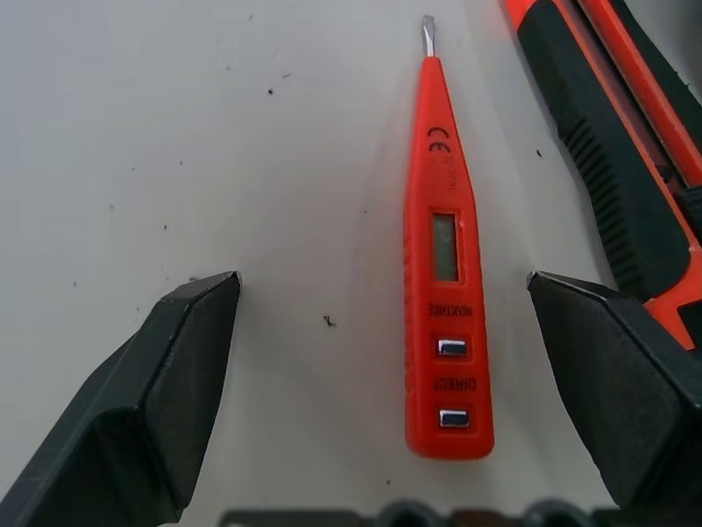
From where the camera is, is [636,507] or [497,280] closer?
[636,507]

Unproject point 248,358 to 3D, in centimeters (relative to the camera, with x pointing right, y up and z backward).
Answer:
(-2.2, -2.0, -9.6)

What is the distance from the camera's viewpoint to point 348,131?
111mm

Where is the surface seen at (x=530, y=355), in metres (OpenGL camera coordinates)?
(0.040, -0.020, -0.097)

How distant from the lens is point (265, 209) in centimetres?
10.6

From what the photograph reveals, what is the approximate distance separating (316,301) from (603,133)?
8.0cm

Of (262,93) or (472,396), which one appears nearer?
(472,396)

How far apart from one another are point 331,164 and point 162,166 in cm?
4.2

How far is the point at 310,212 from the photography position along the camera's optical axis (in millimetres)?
105

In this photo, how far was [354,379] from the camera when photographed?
9.5cm

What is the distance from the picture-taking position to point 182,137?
11.0cm

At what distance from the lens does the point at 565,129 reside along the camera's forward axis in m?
0.111

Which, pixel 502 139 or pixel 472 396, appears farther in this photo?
pixel 502 139

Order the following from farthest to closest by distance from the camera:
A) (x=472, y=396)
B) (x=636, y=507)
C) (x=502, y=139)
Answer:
(x=502, y=139) → (x=472, y=396) → (x=636, y=507)

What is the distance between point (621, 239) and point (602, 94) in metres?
0.037

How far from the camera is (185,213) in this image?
0.345ft

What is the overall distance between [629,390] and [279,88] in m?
0.104

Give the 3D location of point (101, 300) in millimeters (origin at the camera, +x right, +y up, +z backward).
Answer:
(-56, -7, -98)

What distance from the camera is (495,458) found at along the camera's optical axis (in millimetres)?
89

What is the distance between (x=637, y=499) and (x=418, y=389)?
0.038m

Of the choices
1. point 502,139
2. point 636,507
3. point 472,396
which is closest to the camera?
point 636,507

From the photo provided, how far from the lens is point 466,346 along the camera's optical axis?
8.8 cm

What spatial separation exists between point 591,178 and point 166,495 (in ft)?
0.370
